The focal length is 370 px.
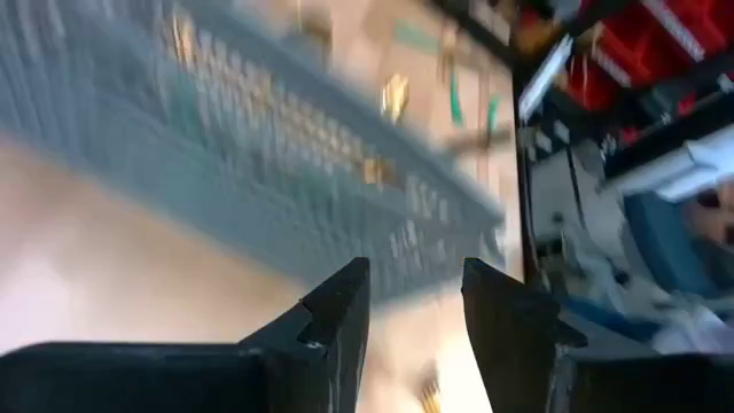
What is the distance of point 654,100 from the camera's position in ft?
2.417

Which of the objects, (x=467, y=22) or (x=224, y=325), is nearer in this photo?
(x=224, y=325)

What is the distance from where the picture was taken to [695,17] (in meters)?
1.791

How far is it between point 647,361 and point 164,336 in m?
0.275

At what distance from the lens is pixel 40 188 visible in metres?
0.242

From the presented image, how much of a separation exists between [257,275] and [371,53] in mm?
350

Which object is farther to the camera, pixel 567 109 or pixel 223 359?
pixel 567 109

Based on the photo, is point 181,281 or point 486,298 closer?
point 486,298

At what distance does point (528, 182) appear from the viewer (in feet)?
1.972

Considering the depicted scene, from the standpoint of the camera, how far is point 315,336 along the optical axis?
0.201 ft

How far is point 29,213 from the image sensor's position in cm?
23.3

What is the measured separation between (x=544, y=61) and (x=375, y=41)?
38.1 cm

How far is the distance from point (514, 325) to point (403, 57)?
534 millimetres

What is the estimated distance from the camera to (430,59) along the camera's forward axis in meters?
0.587

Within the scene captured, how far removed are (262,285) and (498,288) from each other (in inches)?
9.77

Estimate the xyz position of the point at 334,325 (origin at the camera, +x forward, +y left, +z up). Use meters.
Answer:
(0.065, 0.006, -0.020)

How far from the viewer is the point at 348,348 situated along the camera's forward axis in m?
0.076

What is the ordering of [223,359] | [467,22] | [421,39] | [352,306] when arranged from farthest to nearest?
[467,22]
[421,39]
[352,306]
[223,359]

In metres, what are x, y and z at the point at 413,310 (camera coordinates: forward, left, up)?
(0.367, -0.043, -0.099)

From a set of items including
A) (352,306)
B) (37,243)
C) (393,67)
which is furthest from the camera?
(393,67)

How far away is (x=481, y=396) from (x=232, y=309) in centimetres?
25.8

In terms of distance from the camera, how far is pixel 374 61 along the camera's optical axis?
1.649 feet

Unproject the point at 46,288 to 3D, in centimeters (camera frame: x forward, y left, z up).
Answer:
(22.3, 19.7, -4.7)
